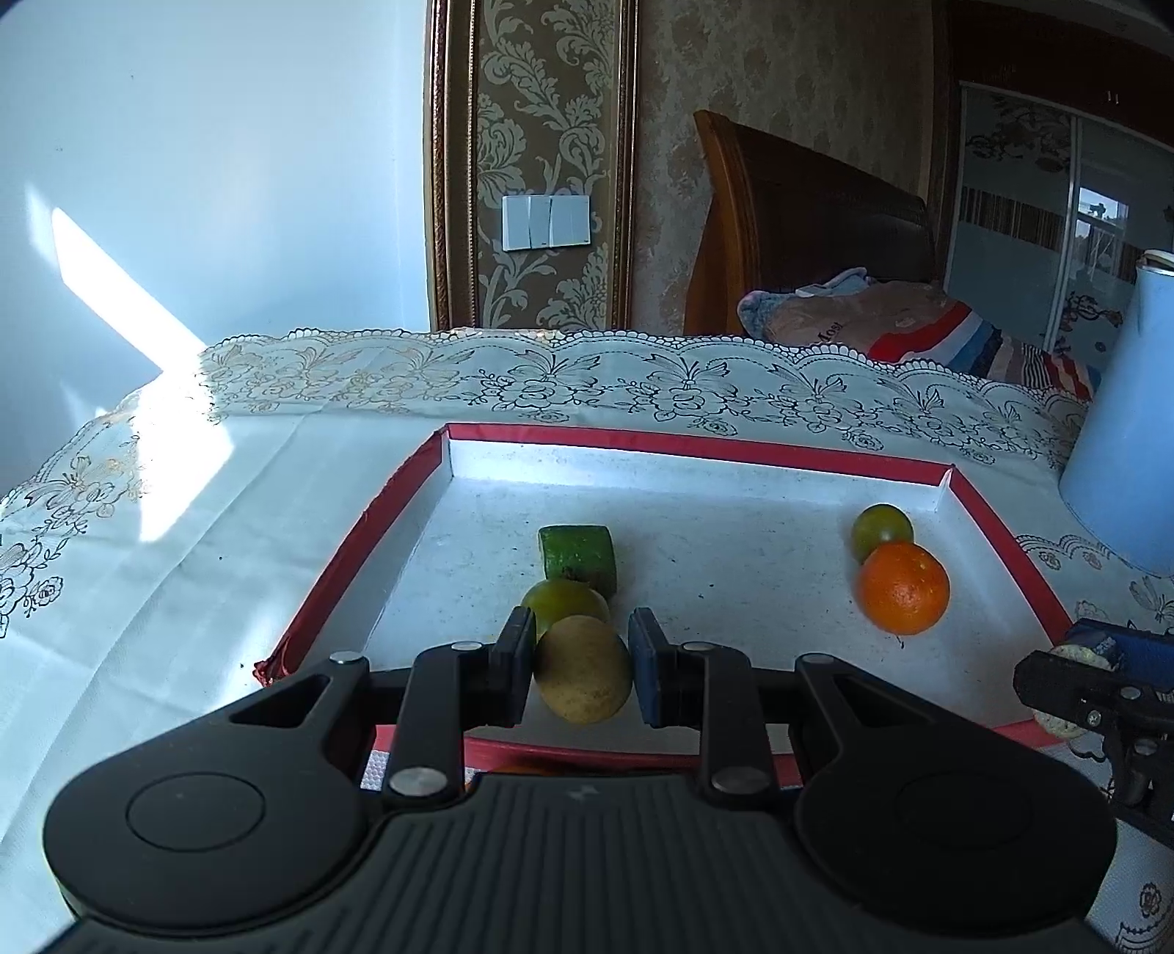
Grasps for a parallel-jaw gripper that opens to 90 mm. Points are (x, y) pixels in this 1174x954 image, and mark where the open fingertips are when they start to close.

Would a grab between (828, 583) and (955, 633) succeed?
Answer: Yes

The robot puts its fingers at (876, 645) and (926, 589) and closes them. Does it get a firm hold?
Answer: Yes

